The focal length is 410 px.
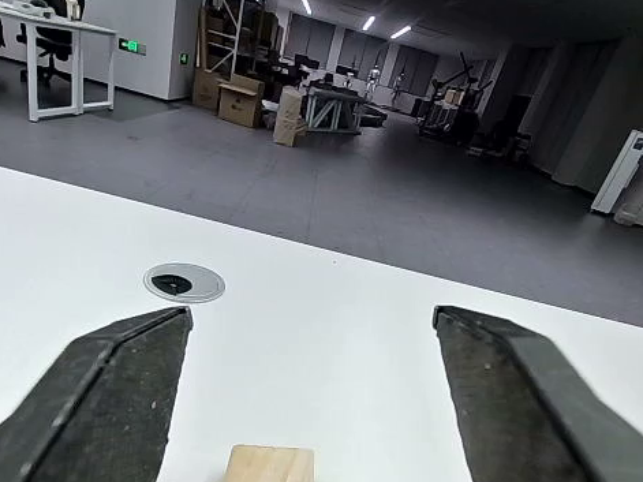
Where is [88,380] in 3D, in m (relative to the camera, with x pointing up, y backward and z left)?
(-0.021, -0.061, 0.035)

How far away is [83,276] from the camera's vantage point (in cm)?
28.9

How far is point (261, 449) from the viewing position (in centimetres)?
16.5

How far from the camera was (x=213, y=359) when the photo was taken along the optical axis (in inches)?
9.50

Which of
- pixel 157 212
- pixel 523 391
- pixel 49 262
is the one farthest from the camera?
pixel 157 212

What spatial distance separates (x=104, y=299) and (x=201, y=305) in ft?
0.202

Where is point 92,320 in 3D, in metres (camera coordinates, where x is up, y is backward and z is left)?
(-0.049, -0.249, 0.140)

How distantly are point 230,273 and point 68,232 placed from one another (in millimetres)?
133

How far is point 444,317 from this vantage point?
0.095 meters

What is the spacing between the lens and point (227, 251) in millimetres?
377

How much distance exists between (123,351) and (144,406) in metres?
0.013

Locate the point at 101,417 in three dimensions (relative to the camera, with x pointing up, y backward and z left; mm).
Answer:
(-27, -60, 34)

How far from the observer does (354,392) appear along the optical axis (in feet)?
0.805

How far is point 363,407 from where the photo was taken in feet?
0.770

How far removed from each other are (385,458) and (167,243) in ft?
0.843

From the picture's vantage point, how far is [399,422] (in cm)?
23.1

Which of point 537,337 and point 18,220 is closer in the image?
point 537,337

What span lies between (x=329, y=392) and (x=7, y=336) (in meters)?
0.181

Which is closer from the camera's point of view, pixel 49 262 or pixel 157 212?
pixel 49 262

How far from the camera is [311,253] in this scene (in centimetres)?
42.2

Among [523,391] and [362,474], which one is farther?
[362,474]

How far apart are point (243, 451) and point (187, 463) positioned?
0.032m

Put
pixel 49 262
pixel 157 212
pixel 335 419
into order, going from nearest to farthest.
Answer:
pixel 335 419 → pixel 49 262 → pixel 157 212
